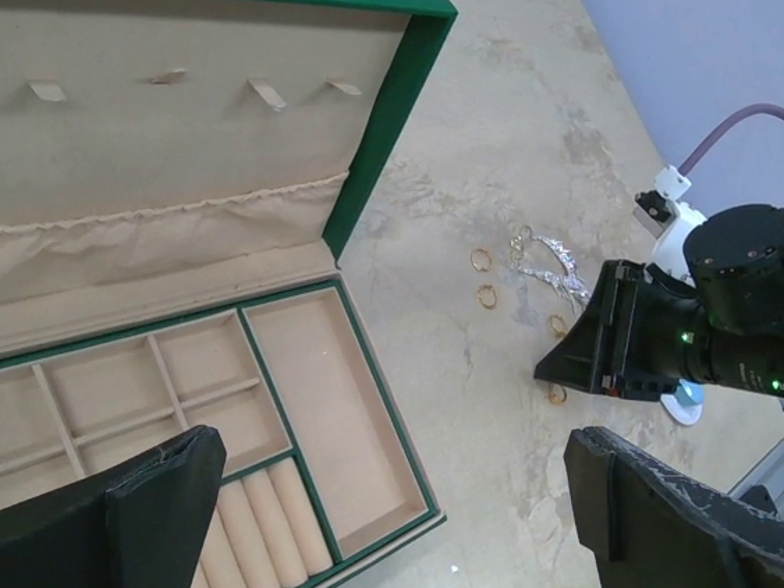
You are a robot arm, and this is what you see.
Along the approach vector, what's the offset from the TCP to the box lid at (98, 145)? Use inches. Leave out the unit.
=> 5.0
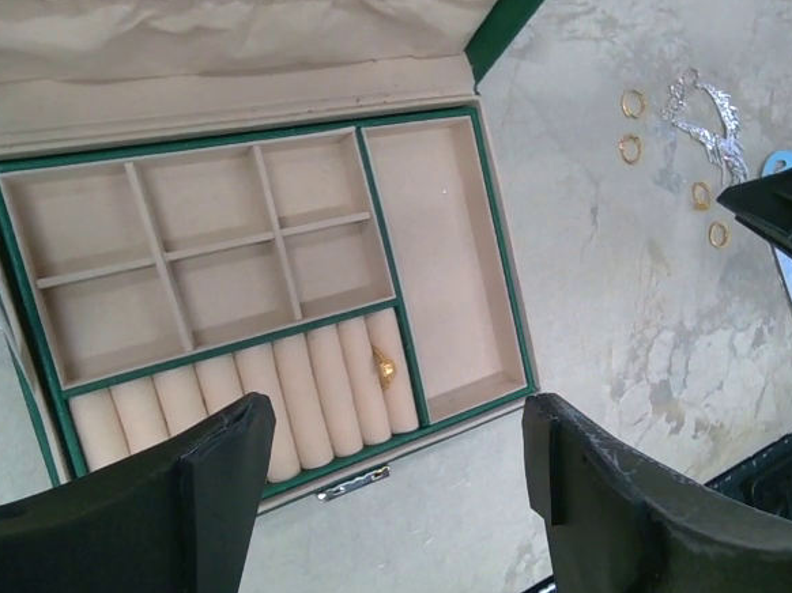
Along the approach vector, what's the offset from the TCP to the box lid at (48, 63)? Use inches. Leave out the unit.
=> 4.7
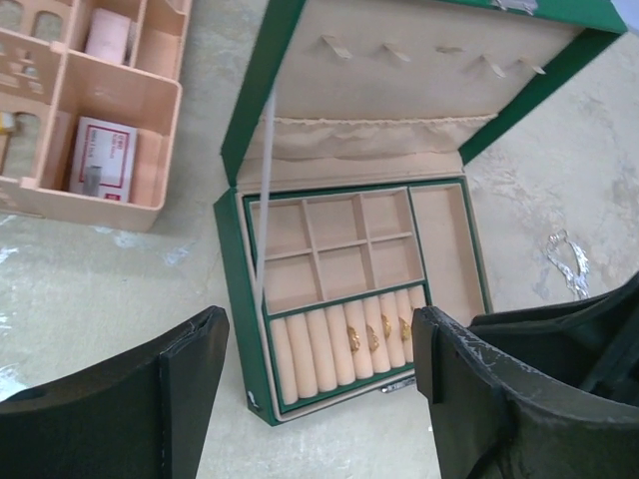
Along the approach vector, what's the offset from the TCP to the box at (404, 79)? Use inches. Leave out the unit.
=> 7.2
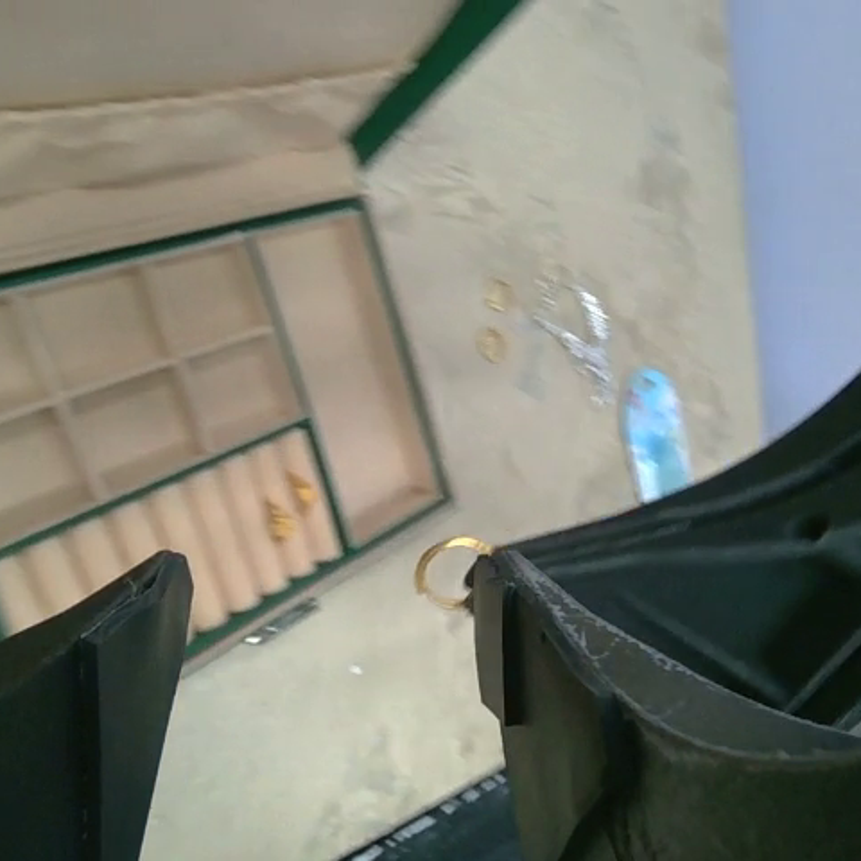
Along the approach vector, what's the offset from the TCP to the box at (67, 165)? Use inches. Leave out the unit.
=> 6.2
